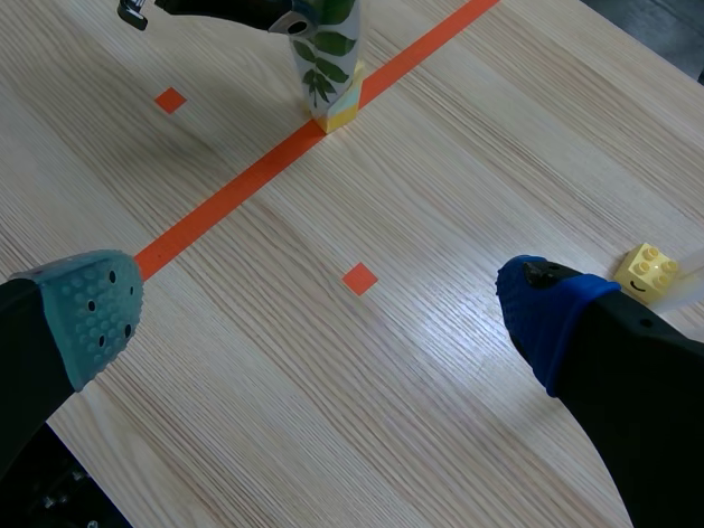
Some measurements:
Q: closer one? the surface at <644, 338> / the small tape square at <359, 279>
A: The surface at <644, 338>.
Q: closer one? the surface at <194, 181> / the surface at <62, 490>
A: The surface at <62, 490>.
Q: closer one? the surface at <484, 90> / the surface at <176, 351>
A: The surface at <176, 351>.
Q: The surface at <280, 427> is how far from the camera, in m? A rough figure will do.
A: 0.29 metres.
Q: Is it more than 0.6 metres from the camera to the surface at <406, 449>? Write 1 for yes and 0 for no.
A: 0
Q: The small tape square at <359, 279> to the surface at <406, 449>, how far, in m? A rough figure will do.
A: 0.12 metres.
Q: Kindly provide the distance between the surface at <484, 90> and the surface at <644, 338>. Measure in m. A rough figure will do.
A: 0.39 metres.
